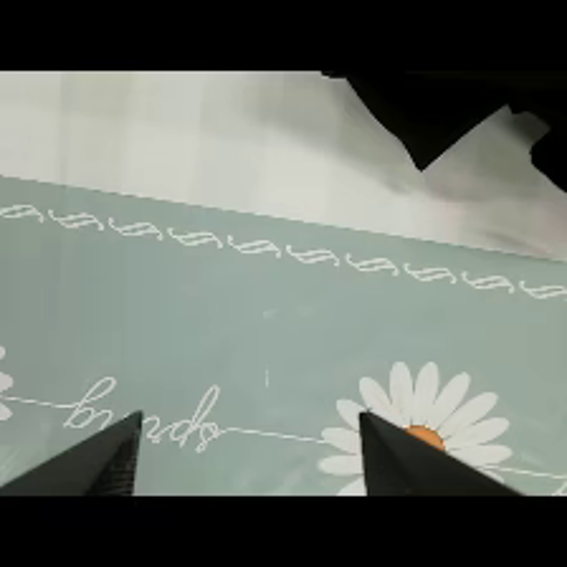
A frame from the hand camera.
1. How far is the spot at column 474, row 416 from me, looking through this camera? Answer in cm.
37.4 cm
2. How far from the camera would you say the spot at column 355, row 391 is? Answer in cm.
37.1 cm
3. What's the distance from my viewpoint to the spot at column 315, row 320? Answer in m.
0.361 m
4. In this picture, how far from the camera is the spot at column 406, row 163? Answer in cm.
33.9 cm
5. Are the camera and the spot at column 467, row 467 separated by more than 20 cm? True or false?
false
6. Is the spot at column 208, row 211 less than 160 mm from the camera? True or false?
false
